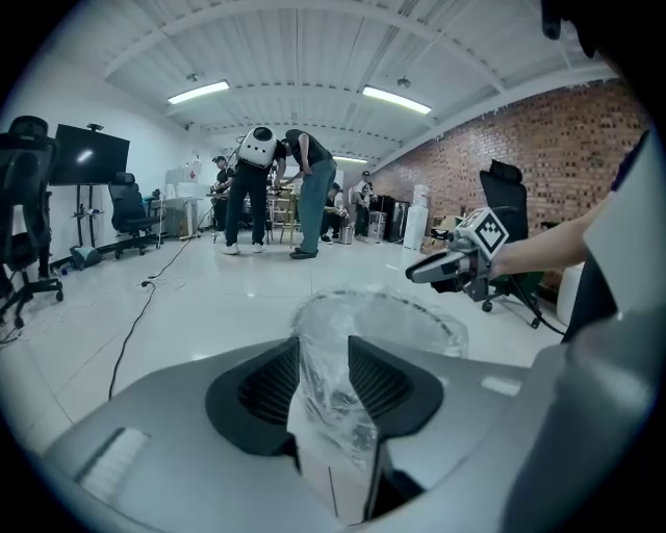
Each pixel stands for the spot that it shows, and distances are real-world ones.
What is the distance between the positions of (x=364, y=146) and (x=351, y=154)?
2.102 feet

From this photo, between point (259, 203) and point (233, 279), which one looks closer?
point (233, 279)

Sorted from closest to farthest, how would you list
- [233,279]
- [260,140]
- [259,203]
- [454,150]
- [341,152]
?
[233,279]
[260,140]
[259,203]
[454,150]
[341,152]

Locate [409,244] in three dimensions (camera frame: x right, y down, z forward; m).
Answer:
(1.601, -0.419, 2.919)

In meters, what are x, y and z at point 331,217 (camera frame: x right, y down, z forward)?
(0.041, -0.898, 2.853)

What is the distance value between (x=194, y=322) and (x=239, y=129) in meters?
5.047

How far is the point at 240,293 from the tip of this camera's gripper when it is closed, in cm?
84.0

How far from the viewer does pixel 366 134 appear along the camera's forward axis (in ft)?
11.411

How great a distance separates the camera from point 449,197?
90.18 inches

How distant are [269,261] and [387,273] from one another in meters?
1.068

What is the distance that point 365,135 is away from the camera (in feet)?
11.583

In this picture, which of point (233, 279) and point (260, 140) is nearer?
point (233, 279)

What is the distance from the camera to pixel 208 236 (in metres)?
2.655

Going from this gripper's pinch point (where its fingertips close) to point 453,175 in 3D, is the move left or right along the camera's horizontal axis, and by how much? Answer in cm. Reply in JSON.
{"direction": "right", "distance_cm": 218.7}

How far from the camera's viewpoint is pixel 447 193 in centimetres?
230.3

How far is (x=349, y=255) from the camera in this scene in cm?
186.6

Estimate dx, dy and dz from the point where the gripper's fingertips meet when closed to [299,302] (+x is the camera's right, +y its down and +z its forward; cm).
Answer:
(-15.6, 13.1, 64.3)

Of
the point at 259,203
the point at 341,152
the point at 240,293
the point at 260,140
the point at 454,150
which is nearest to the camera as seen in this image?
the point at 240,293

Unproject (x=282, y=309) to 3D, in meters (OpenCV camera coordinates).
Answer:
(-0.212, 0.203, 0.683)

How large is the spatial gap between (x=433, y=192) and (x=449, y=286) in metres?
3.360

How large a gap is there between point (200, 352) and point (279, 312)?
343 millimetres

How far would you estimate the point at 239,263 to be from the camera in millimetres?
1250

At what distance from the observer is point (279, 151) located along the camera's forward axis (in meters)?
1.424

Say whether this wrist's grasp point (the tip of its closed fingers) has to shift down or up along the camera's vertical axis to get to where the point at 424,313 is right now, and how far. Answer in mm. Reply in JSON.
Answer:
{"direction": "down", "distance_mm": 33}

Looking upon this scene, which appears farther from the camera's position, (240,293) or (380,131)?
(380,131)

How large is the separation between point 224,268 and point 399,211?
370.1 cm

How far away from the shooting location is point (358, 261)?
160.1cm
